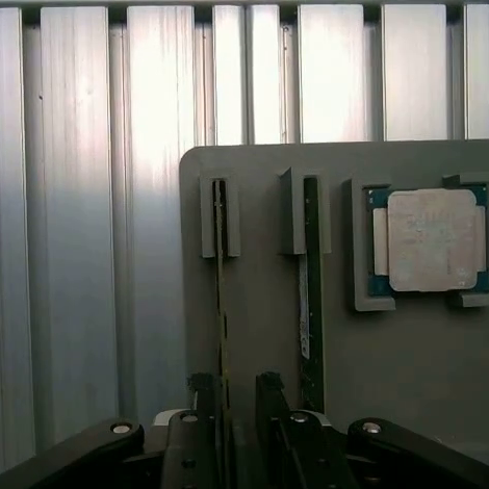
[INFO] width (the square silver processor): 0.040 m
[INFO] the square silver processor depth from viewpoint: 0.171 m
